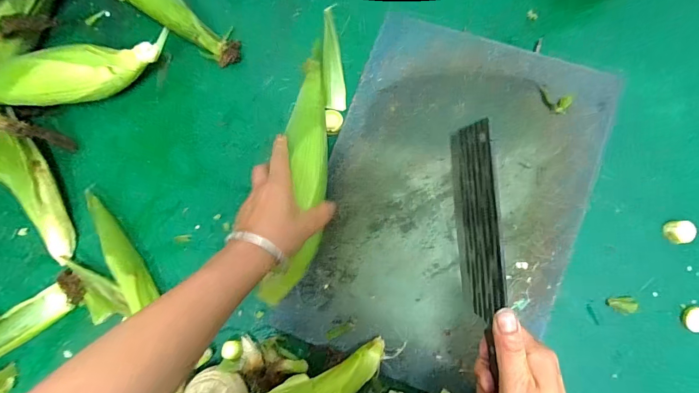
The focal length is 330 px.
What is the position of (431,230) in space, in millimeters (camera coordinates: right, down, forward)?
(102, 41, 407)

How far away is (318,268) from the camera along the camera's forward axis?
0.415 meters

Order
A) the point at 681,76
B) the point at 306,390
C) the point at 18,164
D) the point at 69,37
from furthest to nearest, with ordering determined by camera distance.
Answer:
the point at 69,37 → the point at 18,164 → the point at 681,76 → the point at 306,390

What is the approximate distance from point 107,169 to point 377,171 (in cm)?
38.7

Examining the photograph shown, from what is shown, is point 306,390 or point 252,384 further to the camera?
point 252,384

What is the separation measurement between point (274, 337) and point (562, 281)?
359 millimetres

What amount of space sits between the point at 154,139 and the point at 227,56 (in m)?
0.157

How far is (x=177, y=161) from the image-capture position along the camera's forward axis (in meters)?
0.476

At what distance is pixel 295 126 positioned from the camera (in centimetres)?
38.9

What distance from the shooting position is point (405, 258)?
40.5 centimetres

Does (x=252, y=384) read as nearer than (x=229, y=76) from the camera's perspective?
Yes

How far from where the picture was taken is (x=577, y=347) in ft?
1.270

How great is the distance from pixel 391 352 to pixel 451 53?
0.381 metres

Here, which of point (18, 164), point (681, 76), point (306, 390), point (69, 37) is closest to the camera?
point (306, 390)

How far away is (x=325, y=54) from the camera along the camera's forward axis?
450 millimetres

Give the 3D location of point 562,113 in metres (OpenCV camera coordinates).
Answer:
(0.260, -0.101, 0.395)

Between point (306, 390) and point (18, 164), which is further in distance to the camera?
point (18, 164)

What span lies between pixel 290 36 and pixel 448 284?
1.299ft

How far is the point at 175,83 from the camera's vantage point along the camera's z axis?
0.486 m

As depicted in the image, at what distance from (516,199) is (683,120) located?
235 mm

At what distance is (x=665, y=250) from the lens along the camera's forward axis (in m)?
0.385

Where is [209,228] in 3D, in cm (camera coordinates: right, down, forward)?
(-19.0, 4.3, 46.0)

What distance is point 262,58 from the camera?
469 millimetres
